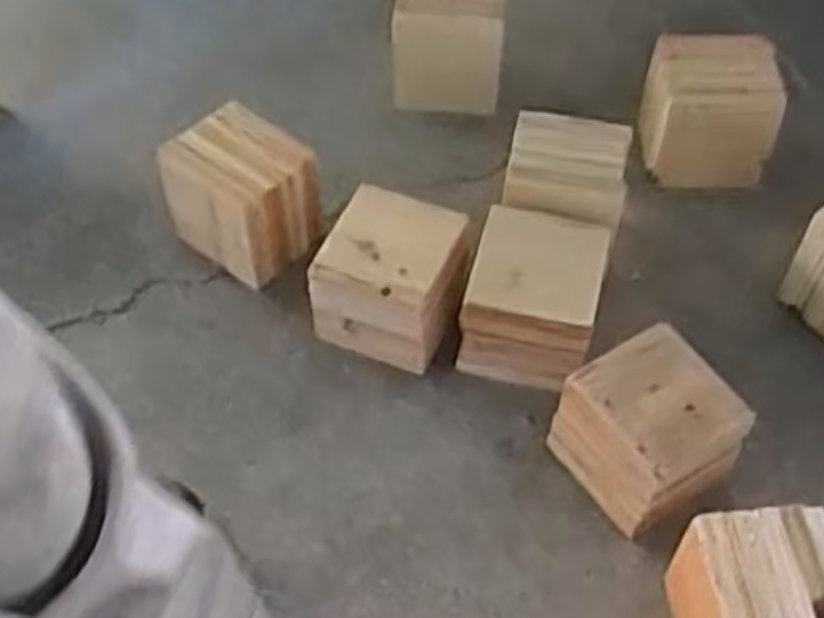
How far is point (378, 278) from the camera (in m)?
0.752
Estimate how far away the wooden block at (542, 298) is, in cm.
77.0
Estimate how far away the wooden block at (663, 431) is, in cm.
70.7
